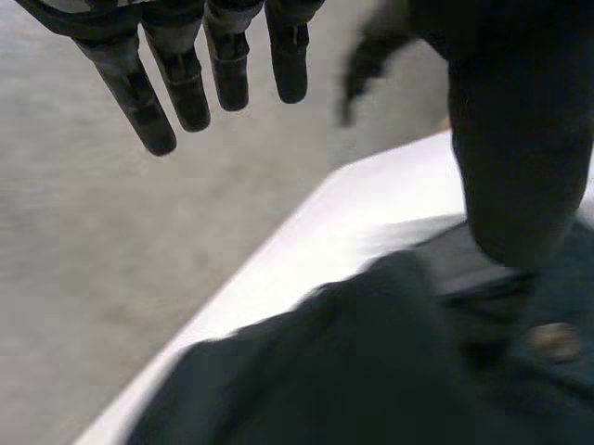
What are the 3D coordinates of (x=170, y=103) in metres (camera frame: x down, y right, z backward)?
(-0.247, -0.257, -0.732)

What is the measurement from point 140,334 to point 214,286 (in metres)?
0.164

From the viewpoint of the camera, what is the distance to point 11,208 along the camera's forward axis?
0.561m

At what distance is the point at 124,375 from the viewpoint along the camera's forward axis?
62.9 cm

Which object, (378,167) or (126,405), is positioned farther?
(378,167)

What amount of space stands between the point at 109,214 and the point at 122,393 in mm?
310

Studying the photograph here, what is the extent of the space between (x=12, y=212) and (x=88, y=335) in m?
0.228

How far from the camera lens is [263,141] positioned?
861mm

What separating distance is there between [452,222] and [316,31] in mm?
795

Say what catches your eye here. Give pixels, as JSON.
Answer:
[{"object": "shorts", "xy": [371, 380]}, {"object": "small button", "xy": [556, 340]}]

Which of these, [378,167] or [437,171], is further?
[378,167]

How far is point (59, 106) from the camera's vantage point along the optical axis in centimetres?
61.4

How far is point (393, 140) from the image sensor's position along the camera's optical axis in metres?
1.169

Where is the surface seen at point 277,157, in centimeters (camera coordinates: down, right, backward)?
(-16.6, -5.0, -88.1)

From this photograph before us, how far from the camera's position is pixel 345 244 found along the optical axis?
56.1cm

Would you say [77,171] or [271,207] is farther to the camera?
[271,207]

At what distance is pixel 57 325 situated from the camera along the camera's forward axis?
0.579m

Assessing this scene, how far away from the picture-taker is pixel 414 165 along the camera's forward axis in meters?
0.672
